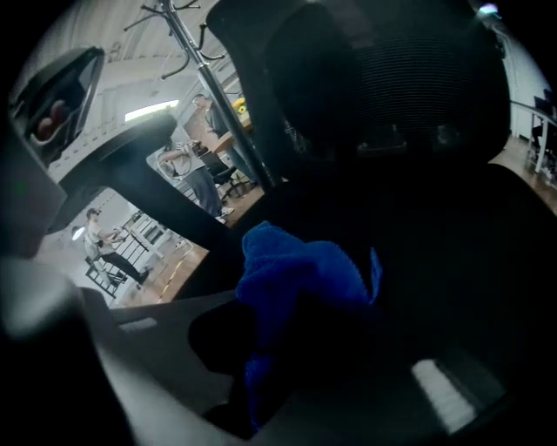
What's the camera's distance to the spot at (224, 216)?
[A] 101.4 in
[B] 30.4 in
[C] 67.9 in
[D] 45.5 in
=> C
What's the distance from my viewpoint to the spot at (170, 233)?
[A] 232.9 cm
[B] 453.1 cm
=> A
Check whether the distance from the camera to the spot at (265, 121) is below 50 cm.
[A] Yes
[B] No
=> A
